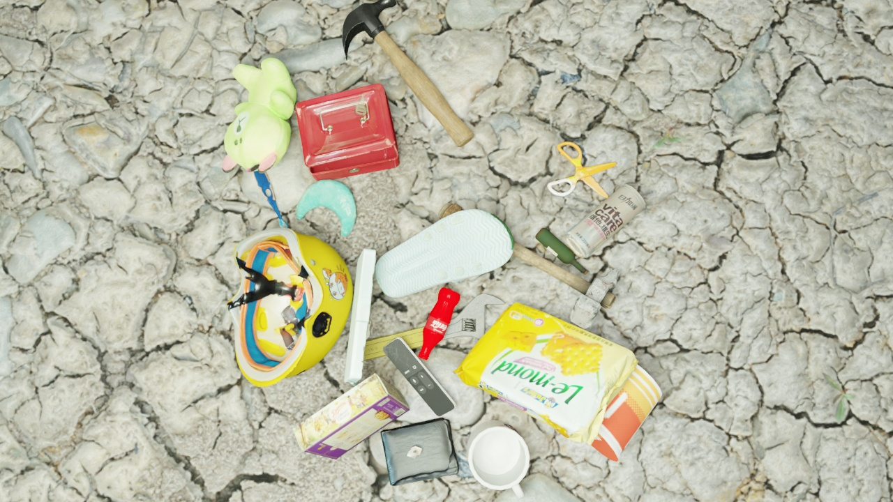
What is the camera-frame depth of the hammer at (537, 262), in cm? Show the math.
Edge pixels: (443, 207), (614, 301)
True size across the view ~ 31.6 cm
Apparent size = sqrt((614 - 443)**2 + (301 - 207)**2) = 195 px
Focal length ~ 640 px
Depth = focal length * true size / apparent size = 640 * 31.6 / 195 = 103.7 cm
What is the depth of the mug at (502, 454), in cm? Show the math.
Edge pixels: (498, 421), (498, 490)
True size across the view ~ 10.7 cm
Apparent size = 490 - 421 = 69 px
Depth = focal length * true size / apparent size = 640 * 10.7 / 69 = 99.2 cm
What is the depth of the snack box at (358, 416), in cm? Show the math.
Edge pixels: (303, 450), (396, 388)
True size across the view ~ 17.1 cm
Apparent size = sqrt((396 - 303)**2 + (450 - 388)**2) = 112 px
Depth = focal length * true size / apparent size = 640 * 17.1 / 112 = 97.7 cm
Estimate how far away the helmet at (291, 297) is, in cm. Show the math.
Edge pixels: (279, 228), (278, 382)
True size across the view ~ 24.2 cm
Apparent size = sqrt((279 - 278)**2 + (382 - 228)**2) = 154 px
Depth = focal length * true size / apparent size = 640 * 24.2 / 154 = 100.6 cm
